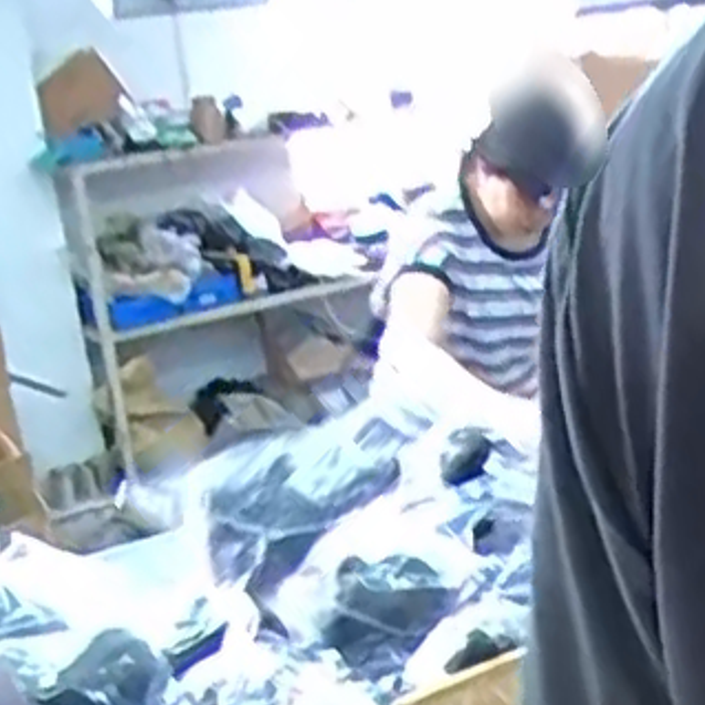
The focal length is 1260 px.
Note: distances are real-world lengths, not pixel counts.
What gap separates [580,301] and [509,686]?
0.87 meters

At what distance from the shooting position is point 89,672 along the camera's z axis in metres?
1.13

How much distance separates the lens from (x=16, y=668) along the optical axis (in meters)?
1.11

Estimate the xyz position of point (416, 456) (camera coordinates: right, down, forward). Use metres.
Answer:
(0.079, 0.128, 1.544)

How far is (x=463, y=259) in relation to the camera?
2076 millimetres

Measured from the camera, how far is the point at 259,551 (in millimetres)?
1332

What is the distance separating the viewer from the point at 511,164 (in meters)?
1.99

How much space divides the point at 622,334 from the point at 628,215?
0.03m

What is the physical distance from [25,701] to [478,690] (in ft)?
1.33

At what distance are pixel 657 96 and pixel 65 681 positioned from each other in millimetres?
977

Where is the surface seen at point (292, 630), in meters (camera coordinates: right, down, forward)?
(-0.068, 0.316, 1.412)

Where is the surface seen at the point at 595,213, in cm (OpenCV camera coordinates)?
(5.9, -3.4, 31.1)

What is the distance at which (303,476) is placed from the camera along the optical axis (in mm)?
1386

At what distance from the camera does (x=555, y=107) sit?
6.820ft

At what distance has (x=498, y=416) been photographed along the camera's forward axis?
216.9 centimetres

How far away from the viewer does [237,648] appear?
123.4 cm
